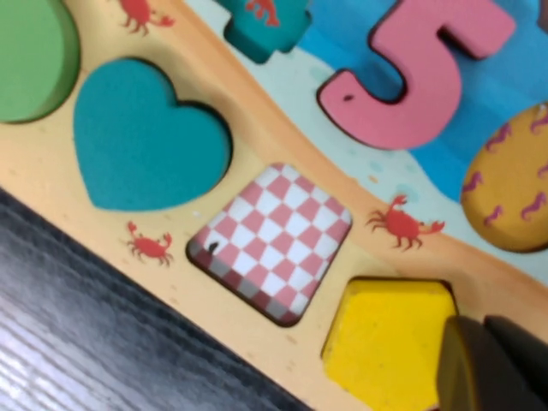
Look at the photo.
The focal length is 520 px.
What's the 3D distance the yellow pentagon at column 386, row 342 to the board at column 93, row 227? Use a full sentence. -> The distance from the yellow pentagon at column 386, row 342 to the board at column 93, row 227 is 0.08 m.
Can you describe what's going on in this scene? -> A colourful beach-themed puzzle board lies on a dark surface, with chunky pieces such as a heart, a number five and a checkered shape sitting on it. Little red crabs are printed on the sandy part of the board, and part of a dark gripper shows in the lower right corner.
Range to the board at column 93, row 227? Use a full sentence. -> The estimated depth of the board at column 93, row 227 from the camera is 0.13 m.
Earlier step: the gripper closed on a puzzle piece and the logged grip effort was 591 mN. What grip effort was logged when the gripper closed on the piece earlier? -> 591 mN
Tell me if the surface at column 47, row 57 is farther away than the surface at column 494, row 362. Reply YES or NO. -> YES
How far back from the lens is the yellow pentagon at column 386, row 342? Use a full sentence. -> The yellow pentagon at column 386, row 342 sits 0.12 m from the camera.
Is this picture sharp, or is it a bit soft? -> It's a bit soft, with slightly blurry edges and little fine detail.
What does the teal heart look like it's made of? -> It looks like painted wood.
